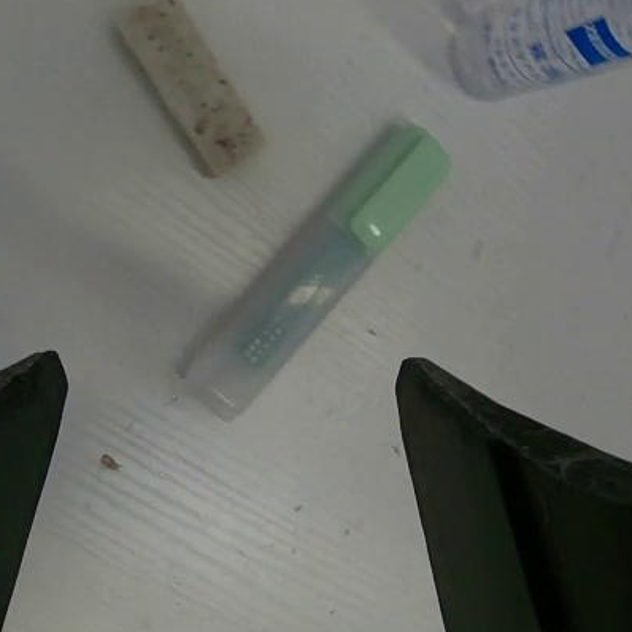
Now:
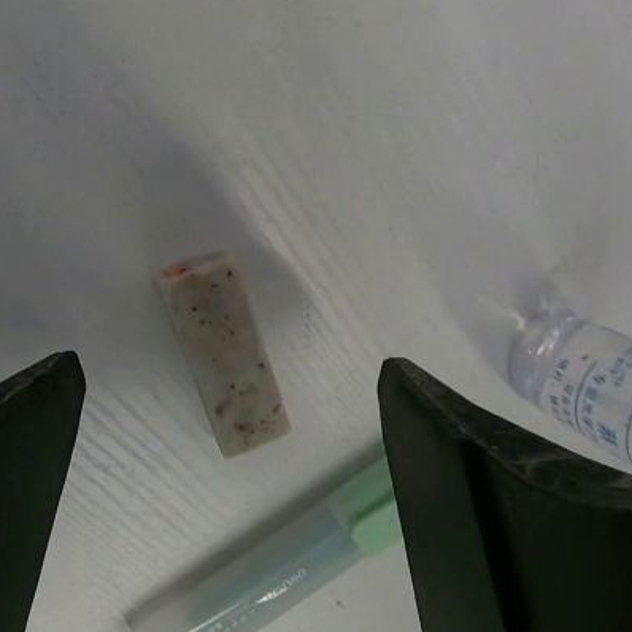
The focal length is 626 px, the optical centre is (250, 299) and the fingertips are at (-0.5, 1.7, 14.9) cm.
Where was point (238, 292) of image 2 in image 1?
[184, 17]
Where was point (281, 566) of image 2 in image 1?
[301, 278]
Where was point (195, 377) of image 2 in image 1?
[168, 101]
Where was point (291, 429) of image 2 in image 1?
[267, 139]
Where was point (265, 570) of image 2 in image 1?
[288, 287]
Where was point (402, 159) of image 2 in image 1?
out of view
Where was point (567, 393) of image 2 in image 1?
[499, 46]
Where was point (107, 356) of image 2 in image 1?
[86, 106]
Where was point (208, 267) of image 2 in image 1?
out of view
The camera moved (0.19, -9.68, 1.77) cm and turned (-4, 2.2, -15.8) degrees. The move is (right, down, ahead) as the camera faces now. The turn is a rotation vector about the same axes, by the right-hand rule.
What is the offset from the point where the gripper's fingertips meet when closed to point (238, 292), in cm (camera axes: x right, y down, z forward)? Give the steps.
In image 1: (184, 17)
Lens distortion: small
With the camera's turn undone = (184, 17) rotated by (4, -2.2, 15.8) degrees = (246, -49)
Disparity in y = -49 - 292 = -341 px
Pixels from centre = -49 - 299 = -348 px
Depth = (focal length · move down - pixels from centre · move ahead) / disparity = (626 · (-9.68) - (-348) · 1.77) / (-341) = (-6059.68 - (-615.96)) / (-341) = -5443.72 / (-341) = 16.0 cm
Right of the camera = (x - centre x) · depth / focal length = (238 - 250) · 16.0 / 626 = -0.3 cm
Down from the camera = (y - centre y) · depth / focal length = (292 - 299) · 16.0 / 626 = -0.2 cm
Offset = (right, down, depth) - fingertips = (-0.3, -0.2, 16.0) - (-0.5, 1.7, 14.9) = (0.2, -1.9, 1.1) cm
Between the fingers? no
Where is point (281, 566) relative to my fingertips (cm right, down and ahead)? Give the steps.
In image 1: (301, 278)
Lens distortion: small
With the camera's turn undone = (301, 278) rotated by (4, -2.2, 15.8) degrees = (287, 246)
Disparity in y = 246 - 566 = -320 px
Pixels from centre = 246 - 299 = -53 px
Depth = (focal length · move down - pixels from centre · move ahead) / disparity = (626 · (-9.68) - (-53) · 1.77) / (-320) = (-6059.68 - (-93.81)) / (-320) = -5965.87 / (-320) = 18.6 cm
Right of the camera = (x - centre x) · depth / focal length = (281 - 250) · 18.6 / 626 = 0.9 cm
Down from the camera = (y - centre y) · depth / focal length = (566 - 299) · 18.6 / 626 = 7.9 cm
Offset = (right, down, depth) - fingertips = (0.9, 7.9, 18.6) - (-0.5, 1.7, 14.9) = (1.4, 6.2, 3.7) cm
Between the fingers? no
